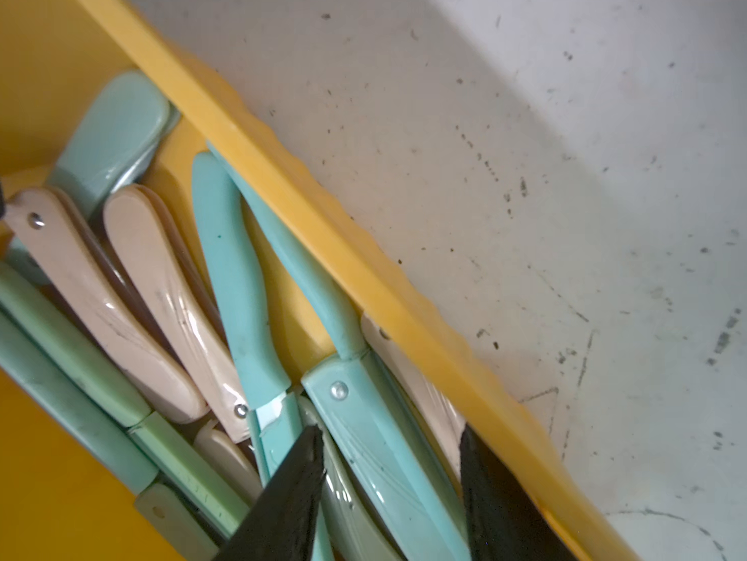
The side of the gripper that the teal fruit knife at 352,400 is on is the left.
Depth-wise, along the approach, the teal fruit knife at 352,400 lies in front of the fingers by 2.5 cm.
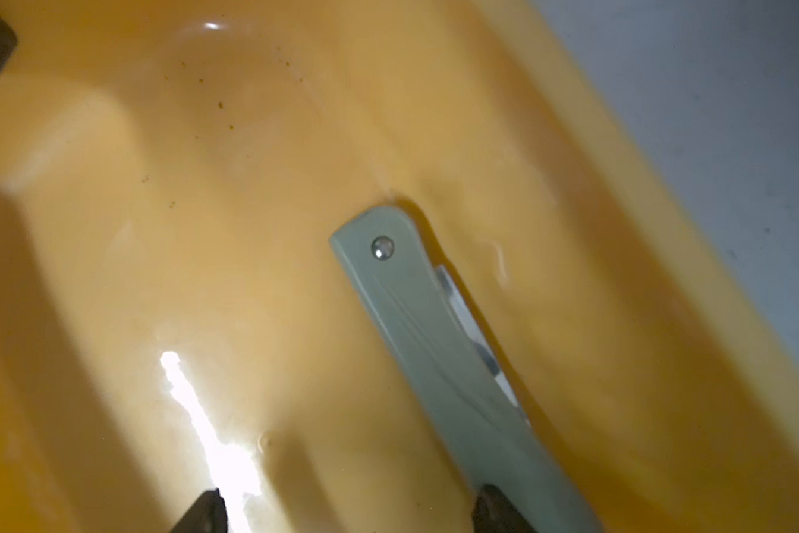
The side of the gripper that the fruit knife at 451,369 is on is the right.
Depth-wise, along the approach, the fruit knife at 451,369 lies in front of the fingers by 2.3 cm.
